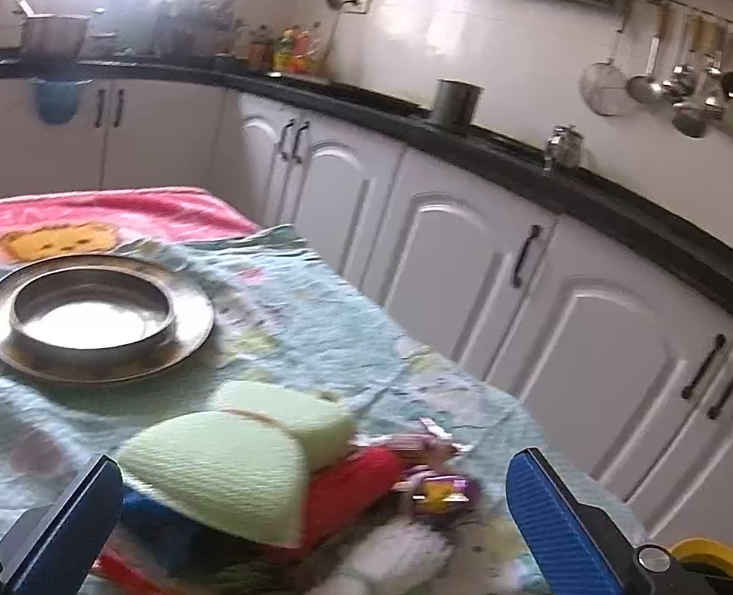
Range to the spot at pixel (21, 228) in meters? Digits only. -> 0.453
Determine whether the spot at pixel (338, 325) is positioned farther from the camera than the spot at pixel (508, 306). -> No
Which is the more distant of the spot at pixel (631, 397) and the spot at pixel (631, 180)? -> spot at pixel (631, 180)
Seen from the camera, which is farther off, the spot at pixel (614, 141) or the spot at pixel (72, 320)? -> spot at pixel (614, 141)
